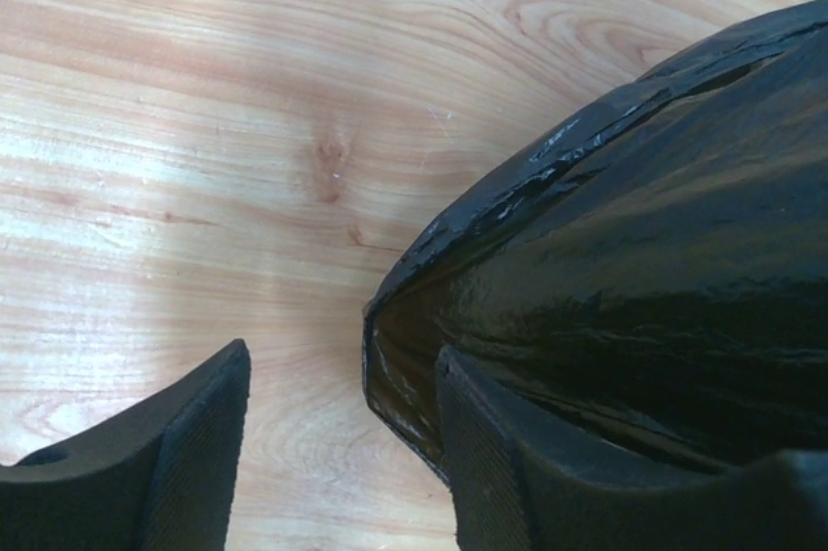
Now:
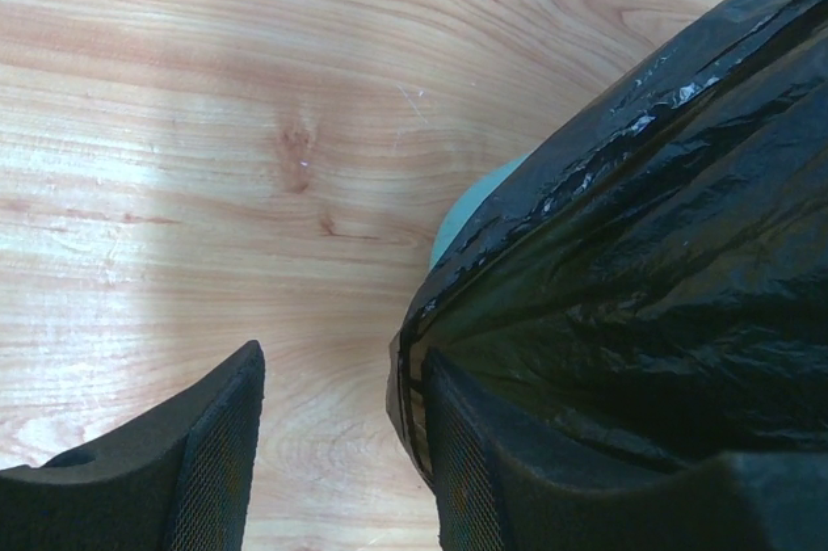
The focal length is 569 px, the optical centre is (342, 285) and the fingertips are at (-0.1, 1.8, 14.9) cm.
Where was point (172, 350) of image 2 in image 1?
[202, 346]
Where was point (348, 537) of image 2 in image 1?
[358, 541]
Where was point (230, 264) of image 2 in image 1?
[262, 267]
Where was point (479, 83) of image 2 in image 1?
[505, 109]
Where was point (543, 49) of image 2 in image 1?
[567, 81]
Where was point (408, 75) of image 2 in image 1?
[438, 98]
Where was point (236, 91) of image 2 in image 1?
[278, 104]
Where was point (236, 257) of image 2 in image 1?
[268, 261]
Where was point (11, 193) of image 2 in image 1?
[61, 187]
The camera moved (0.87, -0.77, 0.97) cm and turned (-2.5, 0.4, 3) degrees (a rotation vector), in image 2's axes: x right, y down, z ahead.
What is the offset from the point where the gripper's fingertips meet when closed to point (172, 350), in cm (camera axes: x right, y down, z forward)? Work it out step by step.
Same point in image 1: (202, 346)
Lens distortion: small
Corrected for the turn = (202, 346) rotated by (2.5, -0.4, -3) degrees = (201, 328)
Disparity in x = 201 - 172 = 29 px
Pixels from centre = 201 - 342 = -141 px
Depth = (focal length · move right - pixels from centre · move ahead) / disparity = (569 · 0.87 - (-141) · 0.97) / 29 = (495.03 - (-136.77)) / 29 = 631.8 / 29 = 21.8 cm
Right of the camera = (x - centre x) · depth / focal length = (172 - 342) · 21.8 / 569 = -6.5 cm
Down from the camera = (y - centre y) · depth / focal length = (350 - 285) · 21.8 / 569 = 2.5 cm
From the fingertips = (right, down, depth) - fingertips = (-6.5, 2.5, 21.8) - (-0.1, 1.8, 14.9) = (-6.4, 0.7, 6.9) cm
If I closed now, would that point be between the fingertips? no
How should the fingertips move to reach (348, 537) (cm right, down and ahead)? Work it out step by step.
Same point in image 1: (358, 541)
Lens distortion: small
Corrected for the turn = (358, 541) rotated by (2.5, -0.4, -3) degrees = (366, 511)
Disparity in y = 511 - 537 = -26 px
Pixels from centre = 511 - 285 = 226 px
Depth = (focal length · move down - pixels from centre · move ahead) / disparity = (569 · (-0.77) - 226 · 0.97) / (-26) = (-438.13 - 219.22) / (-26) = -657.35 / (-26) = 25.3 cm
Right of the camera = (x - centre x) · depth / focal length = (348 - 342) · 25.3 / 569 = 0.3 cm
Down from the camera = (y - centre y) · depth / focal length = (537 - 285) · 25.3 / 569 = 11.2 cm
From the fingertips = (right, down, depth) - fingertips = (0.3, 11.2, 25.3) - (-0.1, 1.8, 14.9) = (0.4, 9.4, 10.4) cm
If I closed now, would that point be between the fingertips? no
